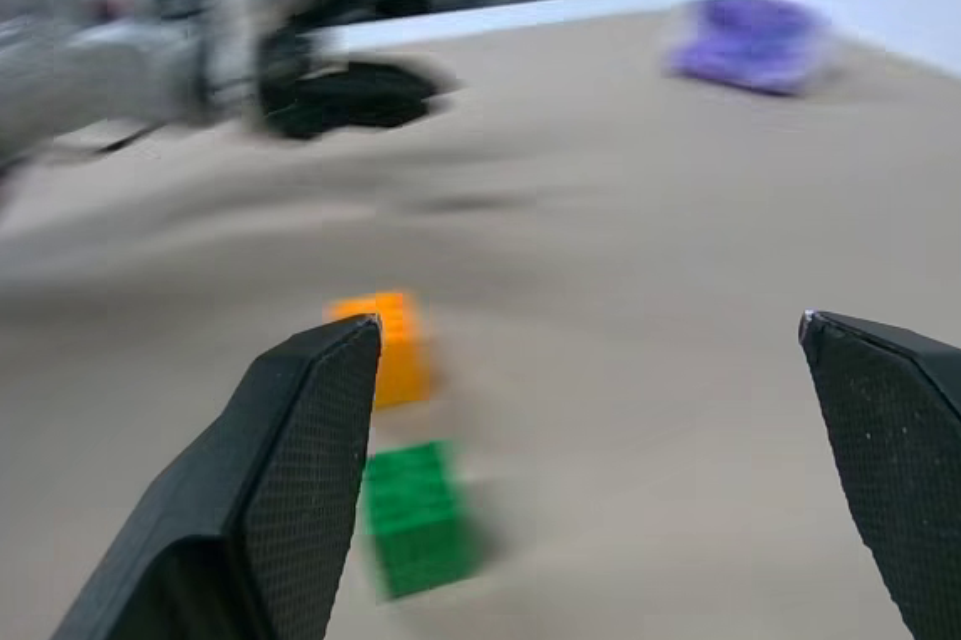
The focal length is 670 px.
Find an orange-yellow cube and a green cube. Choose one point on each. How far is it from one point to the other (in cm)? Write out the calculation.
Orange-yellow cube: at (405, 382), depth: about 26.8 cm
Green cube: at (415, 518), depth: about 18.2 cm
Offset across the image: about 2.9 cm
Depth offset = 26.8 - 18.2 = 8.6 cm
Straight-line distance = sqrt(offset across the image^2 + depth offset^2) = sqrt(2.9^2 + 8.6^2) = 9.1 cm
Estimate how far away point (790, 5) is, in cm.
57.1
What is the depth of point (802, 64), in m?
0.563
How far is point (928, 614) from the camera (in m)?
0.072
